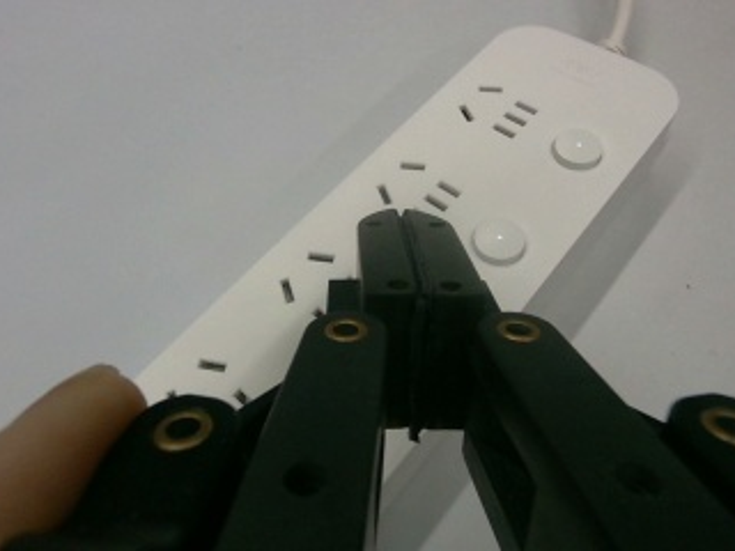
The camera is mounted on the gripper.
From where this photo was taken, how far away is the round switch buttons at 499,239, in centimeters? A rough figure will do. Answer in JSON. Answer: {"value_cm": 14}
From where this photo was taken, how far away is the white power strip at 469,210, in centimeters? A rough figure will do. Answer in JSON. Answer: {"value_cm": 15}
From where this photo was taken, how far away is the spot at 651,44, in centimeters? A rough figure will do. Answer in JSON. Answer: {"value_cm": 22}
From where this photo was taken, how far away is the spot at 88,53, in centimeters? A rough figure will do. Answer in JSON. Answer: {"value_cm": 26}
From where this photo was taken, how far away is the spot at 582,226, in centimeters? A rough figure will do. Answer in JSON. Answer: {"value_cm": 15}
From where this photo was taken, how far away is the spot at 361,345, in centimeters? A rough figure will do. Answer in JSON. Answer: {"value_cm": 8}
